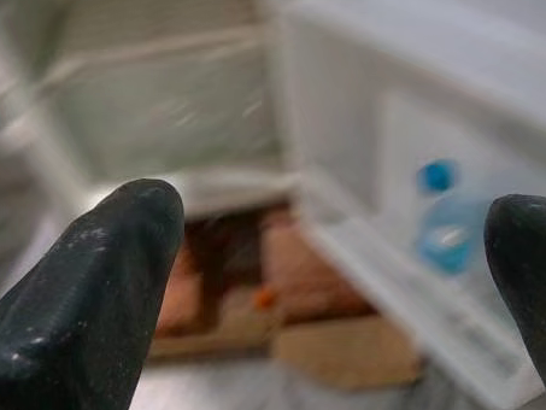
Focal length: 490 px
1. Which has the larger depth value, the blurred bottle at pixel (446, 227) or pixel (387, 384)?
pixel (387, 384)
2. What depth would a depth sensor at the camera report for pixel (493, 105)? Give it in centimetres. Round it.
about 32cm
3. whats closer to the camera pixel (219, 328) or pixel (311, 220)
pixel (311, 220)
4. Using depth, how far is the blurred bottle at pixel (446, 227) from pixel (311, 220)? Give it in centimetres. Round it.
about 25cm
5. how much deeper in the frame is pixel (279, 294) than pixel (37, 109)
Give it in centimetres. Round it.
about 13cm
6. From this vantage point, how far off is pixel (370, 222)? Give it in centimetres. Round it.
about 56cm
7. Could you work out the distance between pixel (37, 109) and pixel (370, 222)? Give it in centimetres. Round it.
about 50cm
